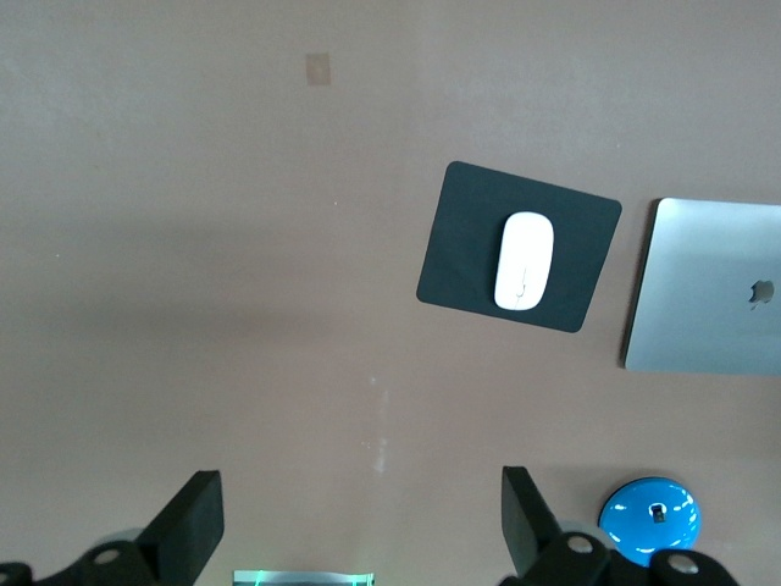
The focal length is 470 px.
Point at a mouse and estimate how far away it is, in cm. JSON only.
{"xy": [527, 237], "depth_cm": 52.1}
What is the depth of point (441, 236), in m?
0.536
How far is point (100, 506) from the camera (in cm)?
60.7
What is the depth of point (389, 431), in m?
0.601
